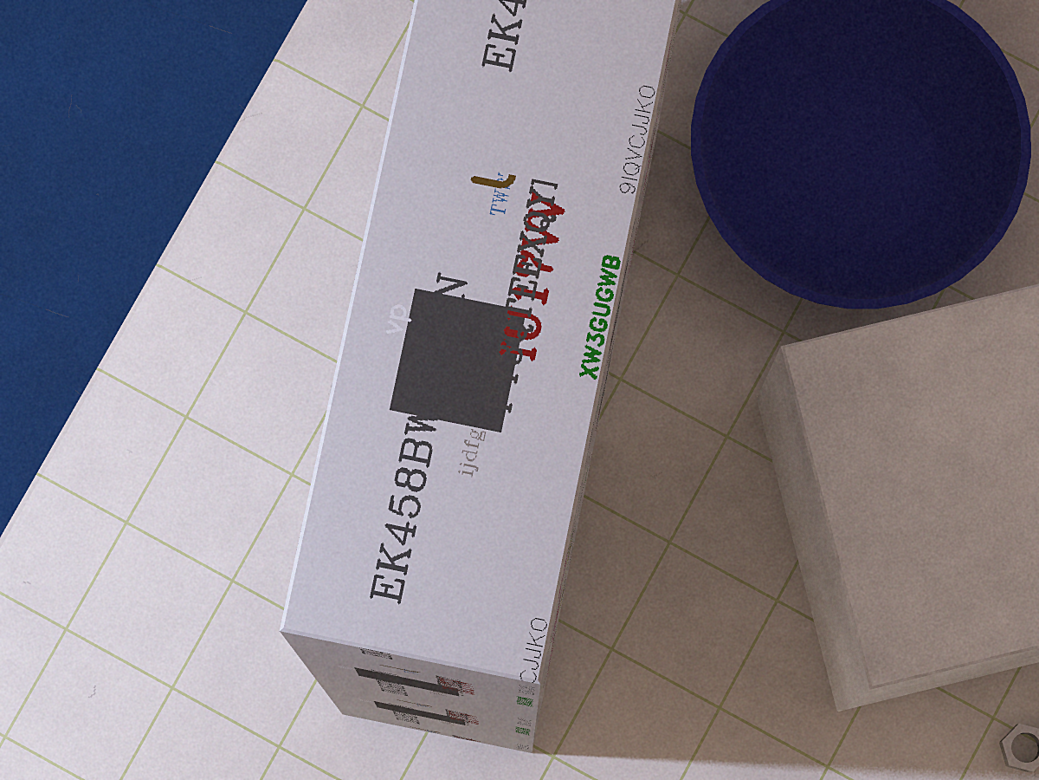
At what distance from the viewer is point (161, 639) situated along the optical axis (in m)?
1.05

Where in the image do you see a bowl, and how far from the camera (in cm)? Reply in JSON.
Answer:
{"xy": [861, 147], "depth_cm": 106.9}

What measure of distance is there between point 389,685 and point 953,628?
0.569ft

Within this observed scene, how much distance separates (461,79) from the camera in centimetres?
77.5

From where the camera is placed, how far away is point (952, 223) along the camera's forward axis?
3.471 ft

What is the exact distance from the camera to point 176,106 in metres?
1.89

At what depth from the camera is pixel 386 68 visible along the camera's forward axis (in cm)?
107.6

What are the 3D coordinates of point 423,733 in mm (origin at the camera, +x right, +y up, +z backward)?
(-29, -102, -1045)

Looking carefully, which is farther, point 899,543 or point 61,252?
point 61,252

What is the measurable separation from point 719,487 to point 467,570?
30.7 cm

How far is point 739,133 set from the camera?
106.3 cm

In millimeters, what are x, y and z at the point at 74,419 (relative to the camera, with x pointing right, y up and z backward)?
(-134, -9, -1059)

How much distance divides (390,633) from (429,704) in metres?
0.15

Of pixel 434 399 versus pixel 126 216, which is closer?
pixel 434 399

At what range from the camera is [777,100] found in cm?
106.9

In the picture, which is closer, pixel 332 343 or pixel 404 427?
pixel 404 427

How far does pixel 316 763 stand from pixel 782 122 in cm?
24.0

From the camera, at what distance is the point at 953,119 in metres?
1.06
